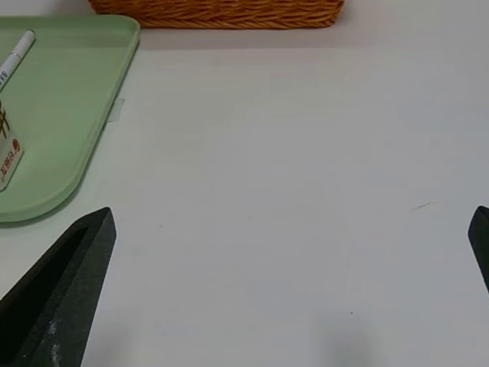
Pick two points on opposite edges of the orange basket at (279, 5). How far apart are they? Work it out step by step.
True size ≈ 23.2 cm
Opposite edges: (91, 5), (342, 5)
Size in pixels = 342 - 91 = 251 px
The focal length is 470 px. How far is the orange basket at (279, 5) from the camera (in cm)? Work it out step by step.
Depth = focal length × true size / size in pixels = 470 × 23.2 / 251 = 43.4 cm
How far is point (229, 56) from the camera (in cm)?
40.4
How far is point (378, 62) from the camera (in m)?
0.394
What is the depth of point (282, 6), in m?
0.419
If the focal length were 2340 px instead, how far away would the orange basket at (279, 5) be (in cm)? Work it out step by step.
Depth = focal length × true size / size in pixels = 2340 × 23.2 / 251 = 216.3 cm
